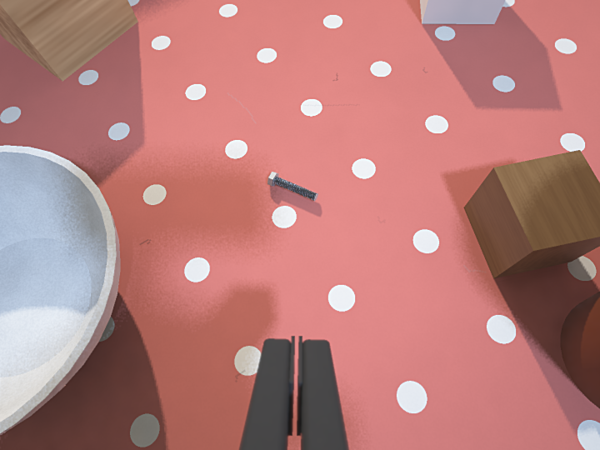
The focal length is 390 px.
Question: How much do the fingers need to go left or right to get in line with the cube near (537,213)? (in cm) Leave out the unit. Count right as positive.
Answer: 8

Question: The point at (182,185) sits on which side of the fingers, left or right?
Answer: left

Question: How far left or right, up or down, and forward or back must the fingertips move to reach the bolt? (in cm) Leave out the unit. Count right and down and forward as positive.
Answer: 0, -2, 10

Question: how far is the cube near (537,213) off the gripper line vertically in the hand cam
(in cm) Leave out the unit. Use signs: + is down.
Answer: -2

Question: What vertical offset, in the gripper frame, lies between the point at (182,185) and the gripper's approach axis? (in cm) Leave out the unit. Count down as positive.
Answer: -2

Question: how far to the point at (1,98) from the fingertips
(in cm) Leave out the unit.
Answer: 23

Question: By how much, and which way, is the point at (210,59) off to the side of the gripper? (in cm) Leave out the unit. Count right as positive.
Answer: -5

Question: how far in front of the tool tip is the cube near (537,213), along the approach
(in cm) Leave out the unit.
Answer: 5

